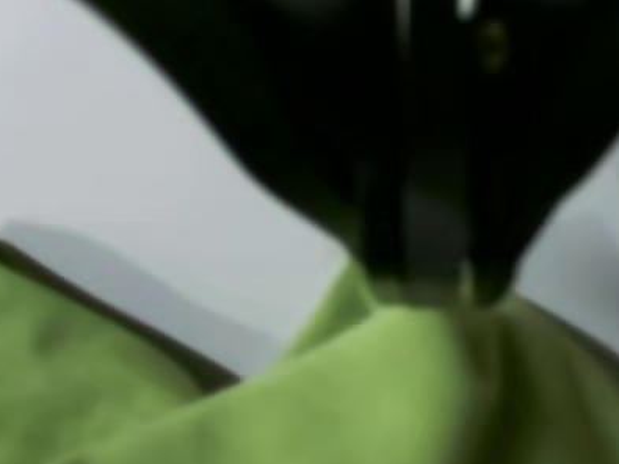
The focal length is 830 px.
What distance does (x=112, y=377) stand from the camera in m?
0.169

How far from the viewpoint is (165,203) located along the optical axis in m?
0.174

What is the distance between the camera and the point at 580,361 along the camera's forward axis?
0.536 ft

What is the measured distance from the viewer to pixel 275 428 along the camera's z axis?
154 millimetres

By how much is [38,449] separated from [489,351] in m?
0.088

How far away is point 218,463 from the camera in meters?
0.156

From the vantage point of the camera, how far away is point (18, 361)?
169 millimetres

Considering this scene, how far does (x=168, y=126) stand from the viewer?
6.74 inches

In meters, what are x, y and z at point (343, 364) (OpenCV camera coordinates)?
(0.006, 0.024, 0.153)

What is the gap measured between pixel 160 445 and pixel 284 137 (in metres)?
0.093

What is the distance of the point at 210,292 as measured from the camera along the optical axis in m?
0.175

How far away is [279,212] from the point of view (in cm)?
17.1

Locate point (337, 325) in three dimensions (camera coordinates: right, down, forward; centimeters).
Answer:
(0.5, 1.8, 16.5)

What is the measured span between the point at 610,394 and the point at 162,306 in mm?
92

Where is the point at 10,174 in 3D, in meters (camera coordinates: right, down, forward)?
(-0.059, -0.012, 0.176)

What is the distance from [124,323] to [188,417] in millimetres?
28
